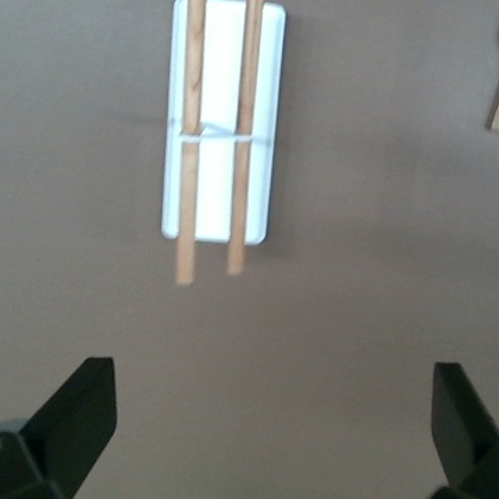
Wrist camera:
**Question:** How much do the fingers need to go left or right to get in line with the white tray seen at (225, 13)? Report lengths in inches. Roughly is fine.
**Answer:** Close to 3 in to the left.

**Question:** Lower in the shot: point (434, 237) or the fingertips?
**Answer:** In the shot, the fingertips appear lower than point (434, 237).

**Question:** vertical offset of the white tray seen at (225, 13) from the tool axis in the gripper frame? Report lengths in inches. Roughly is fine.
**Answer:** Shift 8 in up.

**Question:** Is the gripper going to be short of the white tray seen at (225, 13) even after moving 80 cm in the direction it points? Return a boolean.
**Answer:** False

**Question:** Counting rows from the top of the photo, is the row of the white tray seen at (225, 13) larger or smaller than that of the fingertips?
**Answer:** The row number is smaller for the white tray seen at (225, 13).

